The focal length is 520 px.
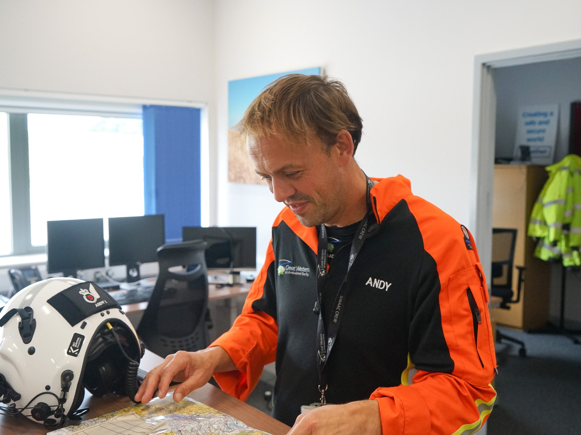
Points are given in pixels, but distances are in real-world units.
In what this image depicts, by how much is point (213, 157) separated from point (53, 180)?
1421 mm

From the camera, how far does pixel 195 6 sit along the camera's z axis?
4.62 meters

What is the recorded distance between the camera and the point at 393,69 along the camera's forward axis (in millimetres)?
3337

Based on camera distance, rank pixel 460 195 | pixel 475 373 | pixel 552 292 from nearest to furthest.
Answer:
pixel 475 373 < pixel 460 195 < pixel 552 292

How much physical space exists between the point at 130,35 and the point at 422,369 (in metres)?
3.98

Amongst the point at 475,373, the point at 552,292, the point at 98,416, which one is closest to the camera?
the point at 475,373

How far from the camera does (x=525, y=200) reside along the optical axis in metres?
5.12

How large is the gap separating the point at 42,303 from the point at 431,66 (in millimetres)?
2657

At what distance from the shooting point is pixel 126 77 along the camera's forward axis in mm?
4247

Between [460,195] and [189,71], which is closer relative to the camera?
[460,195]

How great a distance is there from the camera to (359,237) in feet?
4.03

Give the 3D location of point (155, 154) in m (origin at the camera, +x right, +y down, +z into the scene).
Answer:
(-1.19, -0.56, 4.52)

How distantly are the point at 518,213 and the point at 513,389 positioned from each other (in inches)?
79.1

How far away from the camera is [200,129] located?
4888 mm

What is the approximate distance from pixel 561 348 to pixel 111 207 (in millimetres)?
4302

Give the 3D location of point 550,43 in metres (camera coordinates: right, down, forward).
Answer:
(1.29, -0.87, 2.59)

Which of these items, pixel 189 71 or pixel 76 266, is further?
pixel 189 71

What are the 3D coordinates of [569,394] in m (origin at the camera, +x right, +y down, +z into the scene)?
(2.00, 1.27, 3.74)

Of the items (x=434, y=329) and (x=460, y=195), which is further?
(x=460, y=195)

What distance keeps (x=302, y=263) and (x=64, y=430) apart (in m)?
0.68

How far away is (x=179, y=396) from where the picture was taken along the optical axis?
1.23m

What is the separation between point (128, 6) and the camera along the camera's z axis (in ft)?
13.8

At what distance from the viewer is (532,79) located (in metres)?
5.48
